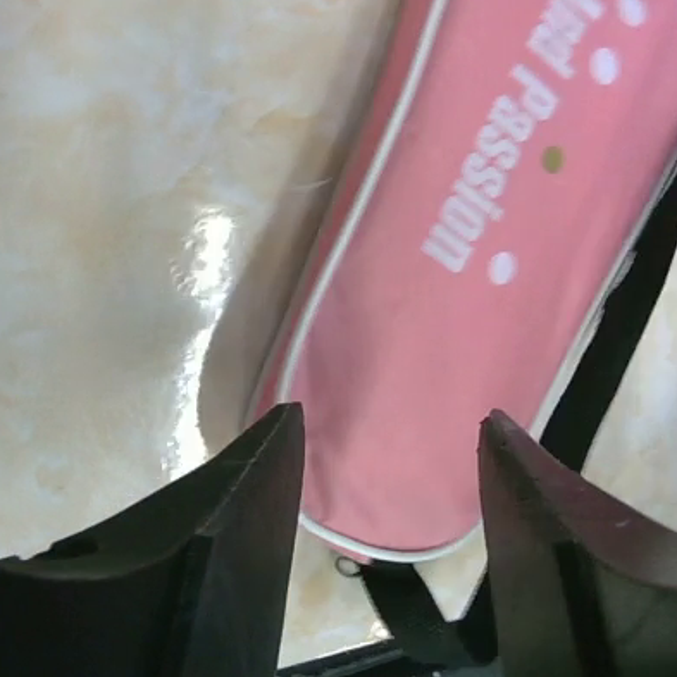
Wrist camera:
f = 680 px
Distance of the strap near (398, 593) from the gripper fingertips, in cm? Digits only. 9.2
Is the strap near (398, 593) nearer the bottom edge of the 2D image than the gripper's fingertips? yes
